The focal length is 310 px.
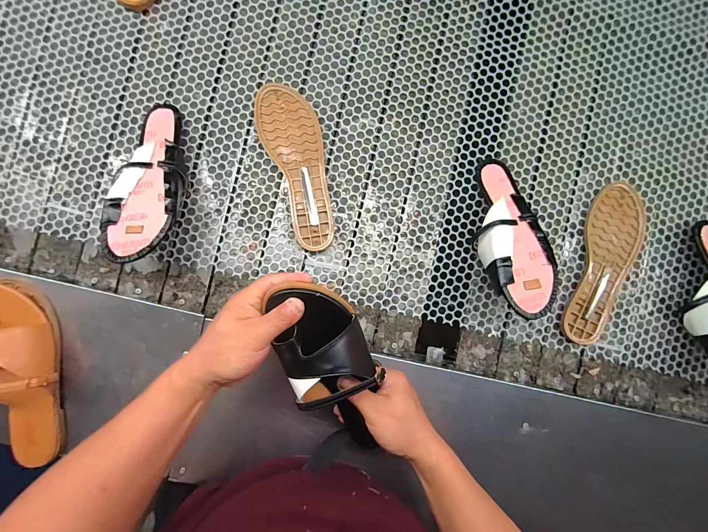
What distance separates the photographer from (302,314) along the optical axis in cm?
30.7

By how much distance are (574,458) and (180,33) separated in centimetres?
90.7

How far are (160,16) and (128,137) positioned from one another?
196 mm

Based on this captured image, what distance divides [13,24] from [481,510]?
0.905 m

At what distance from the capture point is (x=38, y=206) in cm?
46.8

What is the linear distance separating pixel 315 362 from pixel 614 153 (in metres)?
0.570

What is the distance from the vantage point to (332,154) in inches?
19.00

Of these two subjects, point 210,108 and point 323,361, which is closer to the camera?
point 323,361

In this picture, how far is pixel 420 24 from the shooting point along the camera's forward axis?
1.610 feet

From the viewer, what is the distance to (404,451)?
1.099 feet

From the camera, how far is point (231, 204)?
1.557 ft

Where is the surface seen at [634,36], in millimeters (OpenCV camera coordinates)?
(455, -372, 500)

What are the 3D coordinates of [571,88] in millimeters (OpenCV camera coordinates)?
(351, -286, 497)

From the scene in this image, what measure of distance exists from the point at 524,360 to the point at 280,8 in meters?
0.673

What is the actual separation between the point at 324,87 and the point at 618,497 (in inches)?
30.68

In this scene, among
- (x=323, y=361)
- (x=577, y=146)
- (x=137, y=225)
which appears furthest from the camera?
(x=577, y=146)

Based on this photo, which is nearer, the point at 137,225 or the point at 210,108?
the point at 137,225

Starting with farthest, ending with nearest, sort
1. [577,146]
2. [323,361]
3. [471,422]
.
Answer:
1. [577,146]
2. [471,422]
3. [323,361]

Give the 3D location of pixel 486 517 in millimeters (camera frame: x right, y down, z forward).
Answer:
(129, 245, 301)

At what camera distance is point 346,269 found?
0.479m

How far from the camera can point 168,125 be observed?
45.4cm

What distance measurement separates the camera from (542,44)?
0.499 m

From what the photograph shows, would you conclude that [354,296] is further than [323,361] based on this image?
Yes
